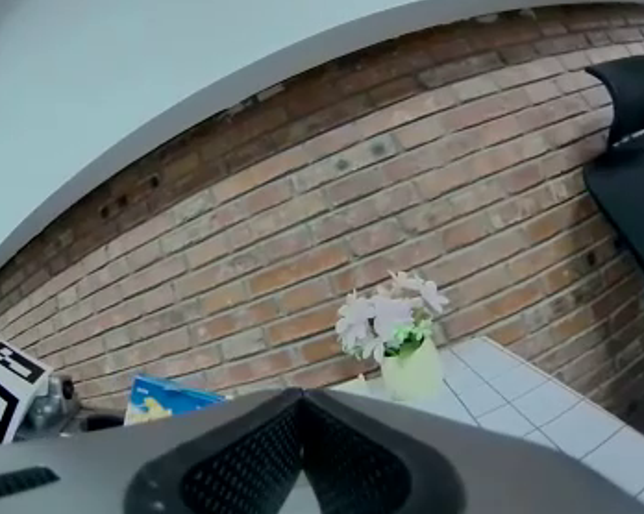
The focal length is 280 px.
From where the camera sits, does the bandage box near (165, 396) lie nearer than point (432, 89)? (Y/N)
Y
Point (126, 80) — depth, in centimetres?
50.5 centimetres
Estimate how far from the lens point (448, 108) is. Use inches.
22.7 inches
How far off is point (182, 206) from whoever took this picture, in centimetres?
64.1 centimetres
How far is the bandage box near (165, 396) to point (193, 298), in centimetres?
47.5 centimetres
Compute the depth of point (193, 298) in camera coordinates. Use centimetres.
63.4 centimetres
